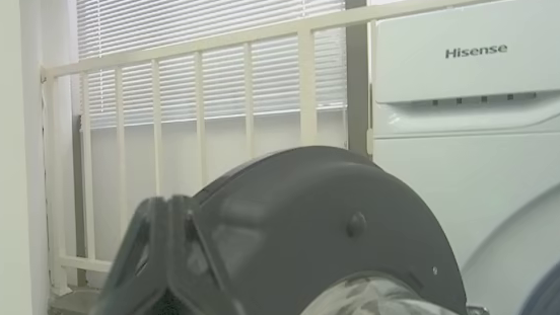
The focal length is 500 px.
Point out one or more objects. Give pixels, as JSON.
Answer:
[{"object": "door", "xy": [319, 211]}, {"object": "pale railing", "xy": [201, 103]}]

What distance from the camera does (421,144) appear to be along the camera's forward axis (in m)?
0.57

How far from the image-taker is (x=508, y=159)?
534mm

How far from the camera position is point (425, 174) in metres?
0.56

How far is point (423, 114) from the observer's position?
568mm

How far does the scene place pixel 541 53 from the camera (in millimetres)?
528

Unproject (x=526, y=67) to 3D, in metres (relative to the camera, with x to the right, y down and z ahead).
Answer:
(0.231, -0.088, 0.532)

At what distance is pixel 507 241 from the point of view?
53.9 cm

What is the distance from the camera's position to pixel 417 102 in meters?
0.57

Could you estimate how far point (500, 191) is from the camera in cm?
53.7
